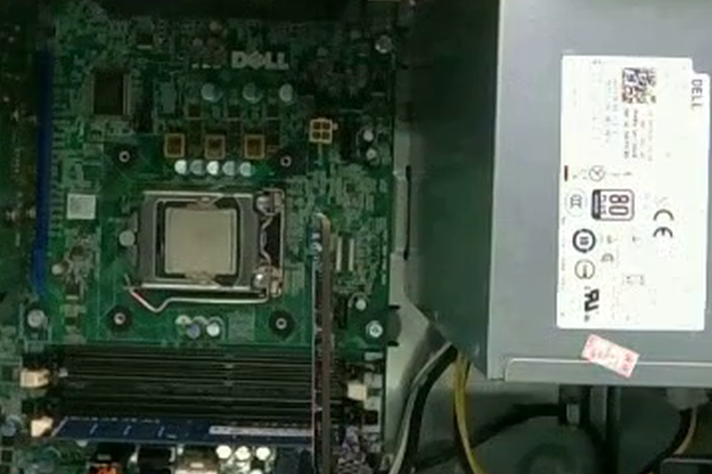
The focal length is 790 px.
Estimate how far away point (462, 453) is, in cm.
34.5
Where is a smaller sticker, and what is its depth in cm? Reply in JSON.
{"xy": [599, 353], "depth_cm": 22.4}
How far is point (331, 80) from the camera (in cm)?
36.7
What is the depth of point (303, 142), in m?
0.366
